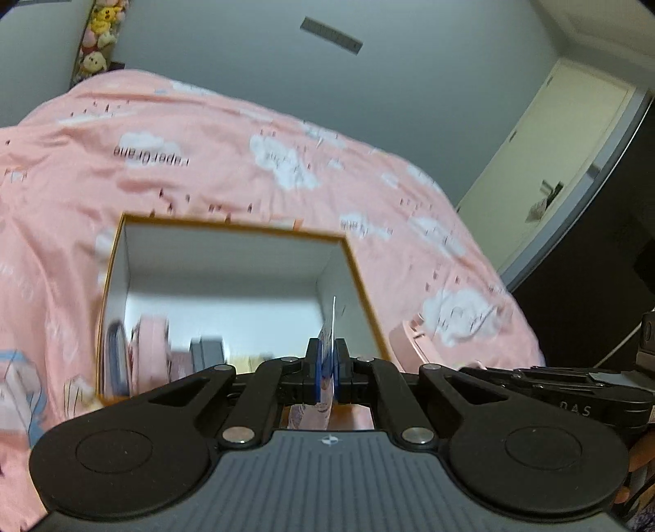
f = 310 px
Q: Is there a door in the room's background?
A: Yes, there is.
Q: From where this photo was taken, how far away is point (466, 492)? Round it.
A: 0.04 m
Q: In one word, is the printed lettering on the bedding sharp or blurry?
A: Blurry
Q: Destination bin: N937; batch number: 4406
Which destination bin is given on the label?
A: The destination bin is N937.
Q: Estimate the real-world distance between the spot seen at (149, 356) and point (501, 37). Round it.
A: 2.74 m
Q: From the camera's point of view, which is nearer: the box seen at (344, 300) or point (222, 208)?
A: the box seen at (344, 300)
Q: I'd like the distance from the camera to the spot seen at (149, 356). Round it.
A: 0.21 m
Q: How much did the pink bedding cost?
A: Can't tell from the photo.
